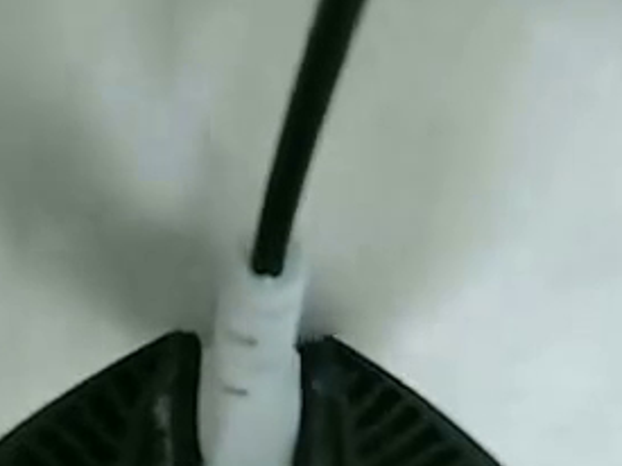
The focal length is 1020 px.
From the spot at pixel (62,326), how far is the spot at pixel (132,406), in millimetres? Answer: 16 millimetres.
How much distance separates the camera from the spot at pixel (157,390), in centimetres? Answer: 11.0 centimetres.
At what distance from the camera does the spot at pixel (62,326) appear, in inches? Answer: 4.7 inches.
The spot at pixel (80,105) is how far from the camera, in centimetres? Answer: 10.2 centimetres.
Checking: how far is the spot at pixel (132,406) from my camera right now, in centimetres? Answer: 11.0 centimetres.
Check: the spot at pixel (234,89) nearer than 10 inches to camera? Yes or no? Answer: Yes.
